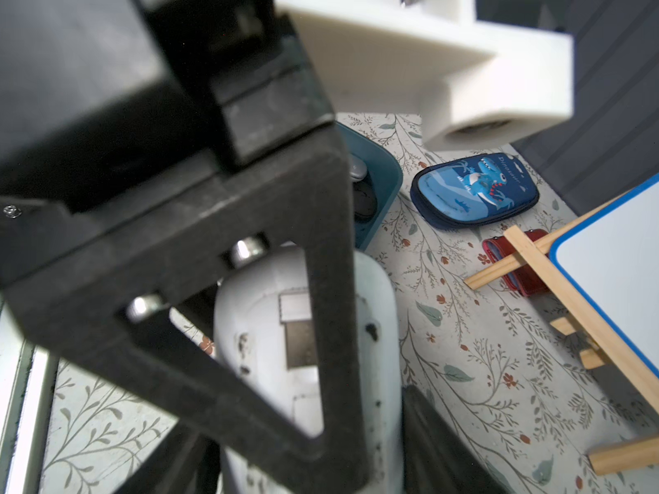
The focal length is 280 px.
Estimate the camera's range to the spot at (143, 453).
~19.8 centimetres
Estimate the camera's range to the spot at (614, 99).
~45.3 centimetres
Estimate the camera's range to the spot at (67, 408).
~19.9 centimetres
